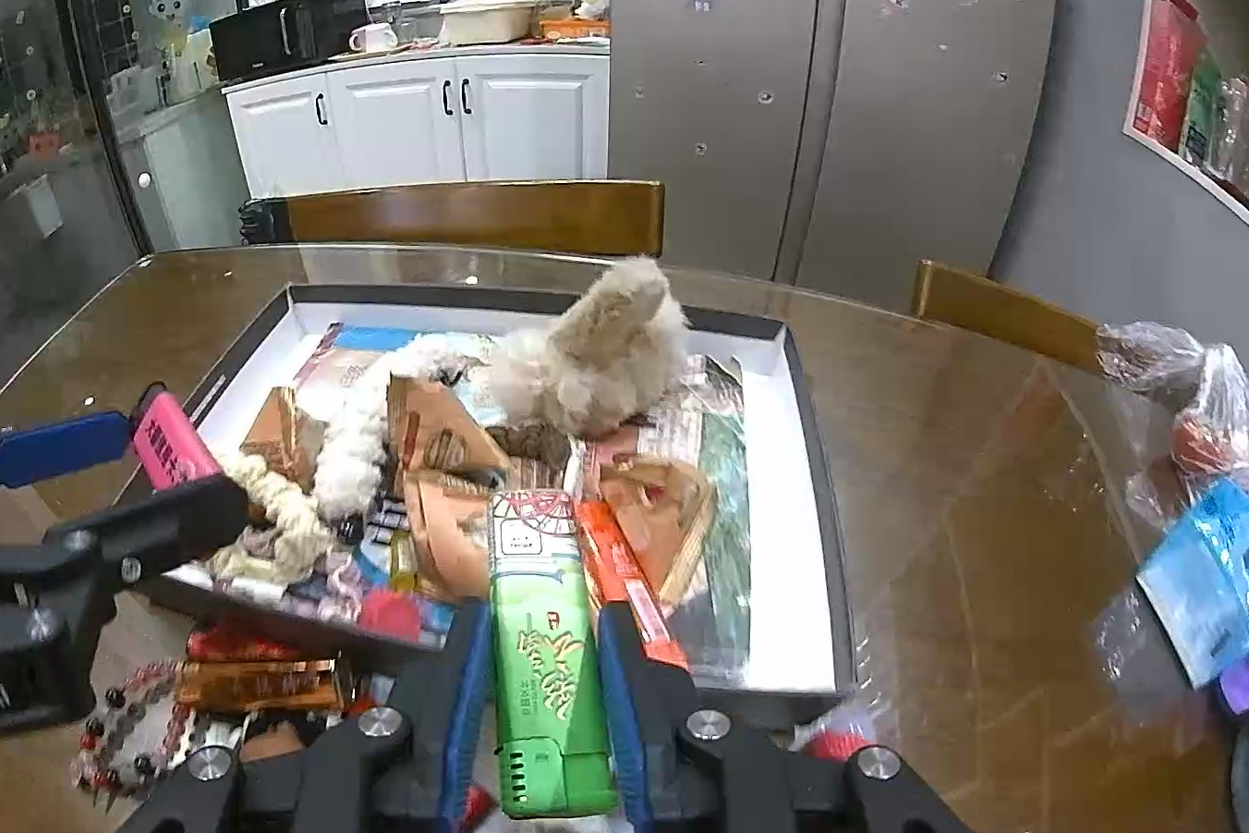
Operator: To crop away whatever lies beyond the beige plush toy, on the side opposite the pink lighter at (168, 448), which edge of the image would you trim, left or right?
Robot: right
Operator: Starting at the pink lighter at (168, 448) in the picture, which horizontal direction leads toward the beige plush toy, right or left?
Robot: right
